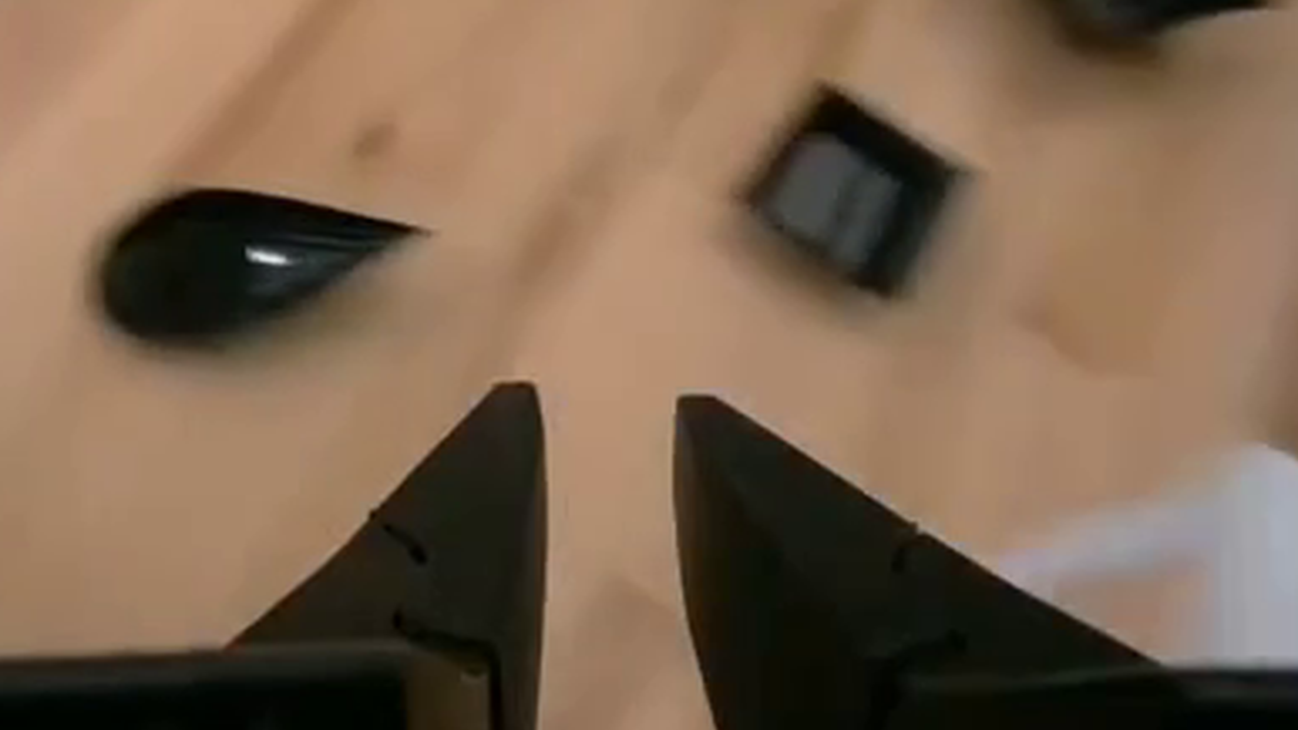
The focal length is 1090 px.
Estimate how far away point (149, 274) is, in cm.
31.6
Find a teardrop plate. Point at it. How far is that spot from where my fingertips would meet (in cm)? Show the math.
Where the fingertips would meet: at (625, 439), depth ≈ 11.0 cm
Teardrop plate: at (240, 264), depth ≈ 31.6 cm
Forward = object depth − fingertip depth = 31.6 − 11.0 = 20.6 cm
Right of the fingertips ≈ -9.2 cm
Down from the fingertips ≈ -1.5 cm
Total distance = √(forward² + right² + down²) = √(20.6² + (-9.2)² + (-1.5)²) = 22.6 cm
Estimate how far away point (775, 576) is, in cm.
7.6
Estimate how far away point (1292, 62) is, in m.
0.43
